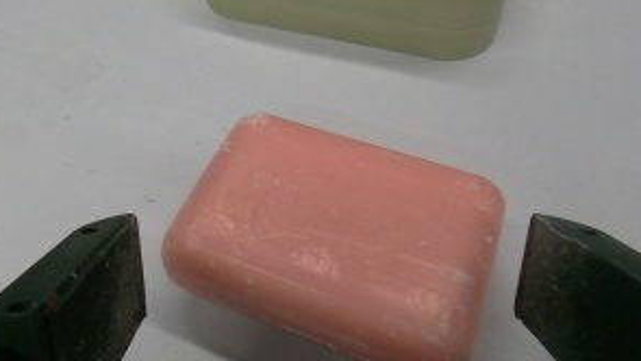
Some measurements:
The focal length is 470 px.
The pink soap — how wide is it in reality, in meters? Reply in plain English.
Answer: That'd be about 0.075 meters.
